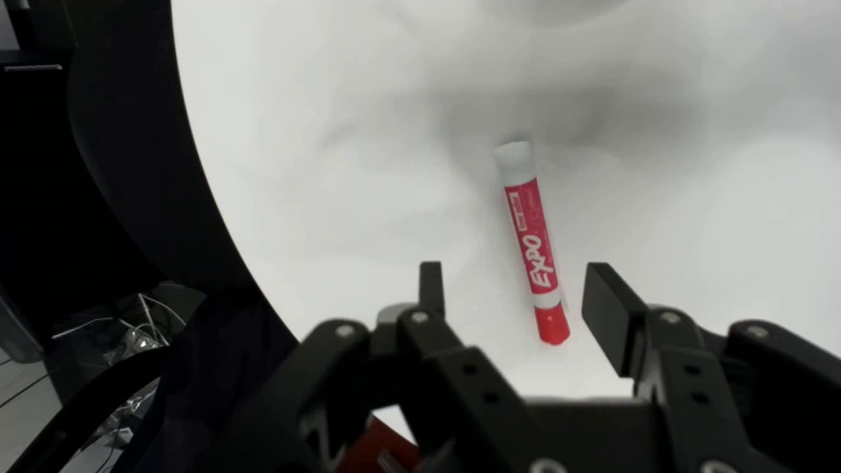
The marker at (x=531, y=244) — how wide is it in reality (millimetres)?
18 millimetres
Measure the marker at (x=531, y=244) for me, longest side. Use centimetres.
13.5 centimetres
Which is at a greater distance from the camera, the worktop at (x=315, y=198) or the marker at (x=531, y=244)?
the worktop
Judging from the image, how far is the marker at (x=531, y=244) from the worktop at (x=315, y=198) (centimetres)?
15.4 centimetres
